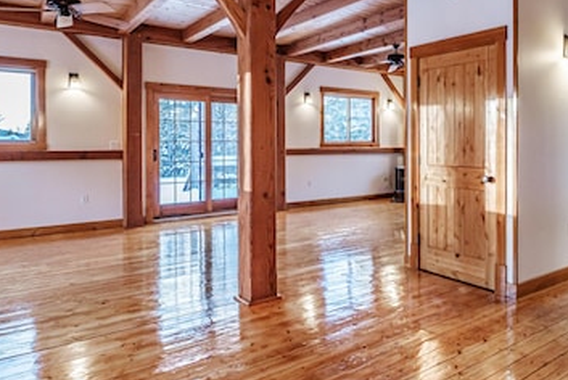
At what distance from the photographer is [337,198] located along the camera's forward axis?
9.94m

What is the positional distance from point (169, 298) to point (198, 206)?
4.35 meters

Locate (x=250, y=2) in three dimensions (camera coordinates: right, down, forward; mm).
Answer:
(-247, -1480, 3666)

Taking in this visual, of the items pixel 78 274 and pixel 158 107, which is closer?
pixel 78 274

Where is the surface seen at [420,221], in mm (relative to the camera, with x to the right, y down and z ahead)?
(1384, 312, 4561)

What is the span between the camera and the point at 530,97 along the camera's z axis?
11.8 ft

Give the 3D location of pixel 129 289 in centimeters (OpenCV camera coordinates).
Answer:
(-129, 84, 450)

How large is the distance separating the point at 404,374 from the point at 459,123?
92.3 inches

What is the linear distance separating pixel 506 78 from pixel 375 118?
7027 millimetres

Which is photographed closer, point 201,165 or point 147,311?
point 147,311

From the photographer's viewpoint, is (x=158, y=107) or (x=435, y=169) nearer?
(x=435, y=169)

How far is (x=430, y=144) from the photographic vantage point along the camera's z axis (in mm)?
4388

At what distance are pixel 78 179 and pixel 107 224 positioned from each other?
78 centimetres

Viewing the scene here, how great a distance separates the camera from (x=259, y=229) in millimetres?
3838

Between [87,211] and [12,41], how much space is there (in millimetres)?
2530

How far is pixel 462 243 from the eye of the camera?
13.5ft

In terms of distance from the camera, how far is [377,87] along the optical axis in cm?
1045

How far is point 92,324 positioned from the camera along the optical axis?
3.69 m

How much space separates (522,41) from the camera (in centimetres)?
347

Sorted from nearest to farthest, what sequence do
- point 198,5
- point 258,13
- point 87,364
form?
point 87,364, point 258,13, point 198,5

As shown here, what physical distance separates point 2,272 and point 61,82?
3119 mm

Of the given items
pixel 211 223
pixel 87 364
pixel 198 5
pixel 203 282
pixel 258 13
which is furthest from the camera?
pixel 211 223

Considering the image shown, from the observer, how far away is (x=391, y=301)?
3.79 meters
